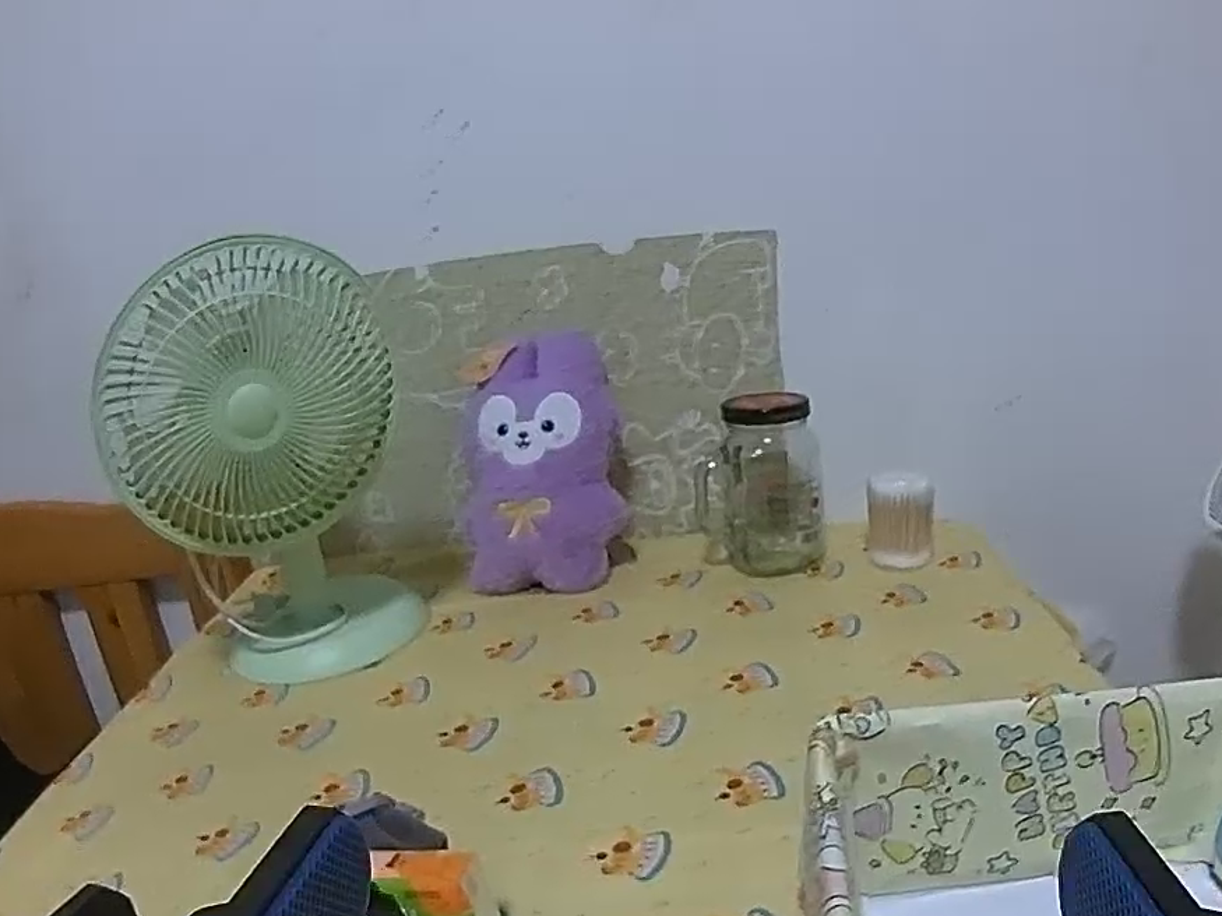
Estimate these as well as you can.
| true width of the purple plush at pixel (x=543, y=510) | 4.7 inches. |
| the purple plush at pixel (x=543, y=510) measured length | 8.7 inches. |
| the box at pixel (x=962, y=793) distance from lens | 12.4 inches. |
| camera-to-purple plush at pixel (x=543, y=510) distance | 27.0 inches. |
